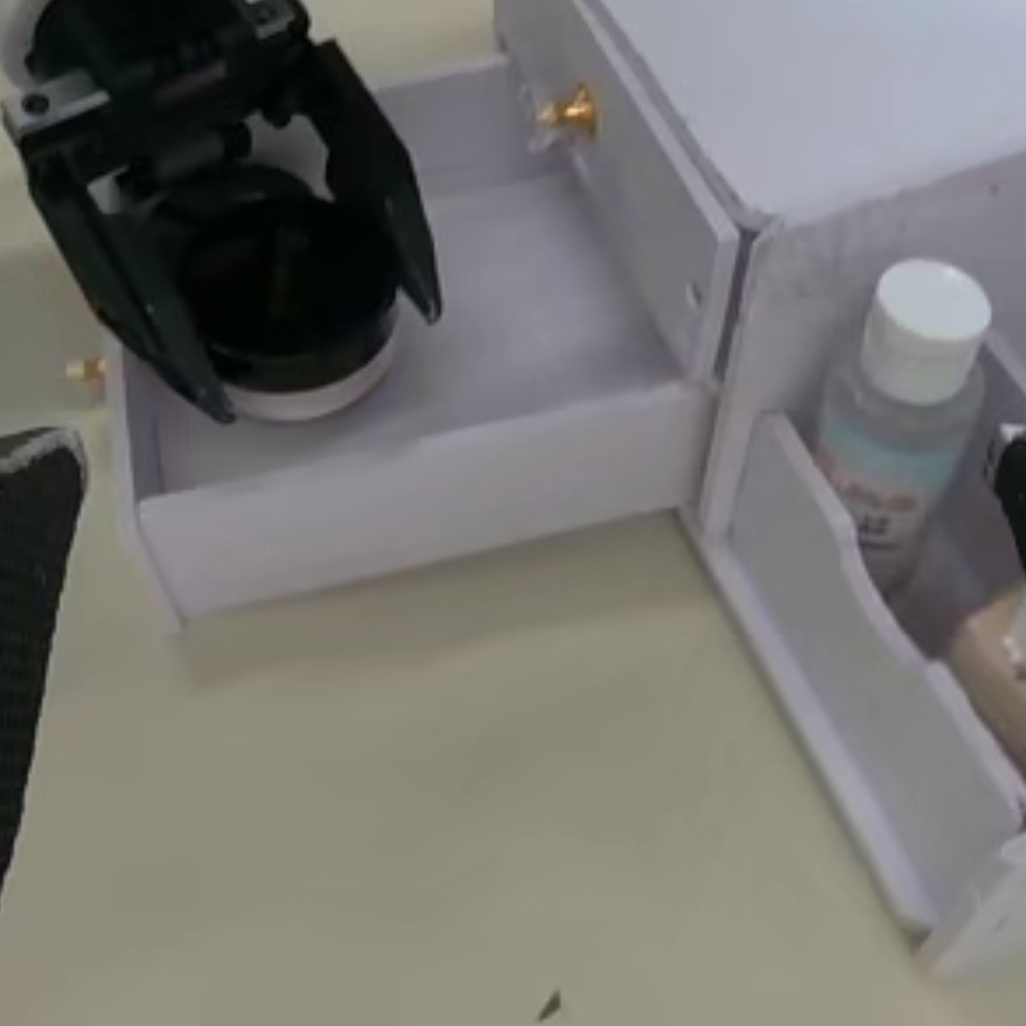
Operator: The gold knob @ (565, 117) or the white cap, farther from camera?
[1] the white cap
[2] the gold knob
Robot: 2
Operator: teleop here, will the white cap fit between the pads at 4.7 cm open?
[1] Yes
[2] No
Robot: 1
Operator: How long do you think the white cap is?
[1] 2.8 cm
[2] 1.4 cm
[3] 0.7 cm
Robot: 1
